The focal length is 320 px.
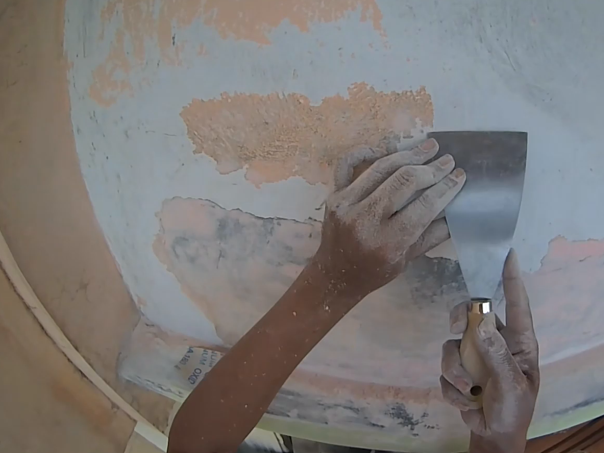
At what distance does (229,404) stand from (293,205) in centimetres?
18.5

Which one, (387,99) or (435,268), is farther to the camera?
(435,268)

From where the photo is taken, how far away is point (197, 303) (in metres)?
0.413

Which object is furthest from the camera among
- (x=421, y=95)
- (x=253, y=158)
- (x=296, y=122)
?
(x=253, y=158)

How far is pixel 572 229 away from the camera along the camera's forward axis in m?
0.208

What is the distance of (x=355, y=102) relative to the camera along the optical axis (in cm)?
21.4

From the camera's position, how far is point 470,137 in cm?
19.6

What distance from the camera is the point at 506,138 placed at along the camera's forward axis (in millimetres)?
185

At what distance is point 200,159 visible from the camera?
277 millimetres

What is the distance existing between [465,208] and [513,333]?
0.097 m

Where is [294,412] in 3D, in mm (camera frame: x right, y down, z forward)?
(-20, 250, 384)

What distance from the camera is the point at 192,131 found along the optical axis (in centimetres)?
26.3

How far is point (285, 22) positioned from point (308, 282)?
0.655ft

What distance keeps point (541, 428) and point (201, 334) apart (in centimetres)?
49.6

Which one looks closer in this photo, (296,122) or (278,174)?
(296,122)

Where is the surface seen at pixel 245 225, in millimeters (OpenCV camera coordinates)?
(-55, -1, 311)

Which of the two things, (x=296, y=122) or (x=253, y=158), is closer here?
(x=296, y=122)

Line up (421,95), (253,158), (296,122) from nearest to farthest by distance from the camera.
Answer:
(421,95) < (296,122) < (253,158)

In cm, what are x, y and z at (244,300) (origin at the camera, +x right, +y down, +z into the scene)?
(-7.1, 8.7, 37.5)

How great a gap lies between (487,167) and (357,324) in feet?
0.755

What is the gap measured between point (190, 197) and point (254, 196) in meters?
0.074

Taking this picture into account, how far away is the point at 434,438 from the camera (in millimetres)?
332

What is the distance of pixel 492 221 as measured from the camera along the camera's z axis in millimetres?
190
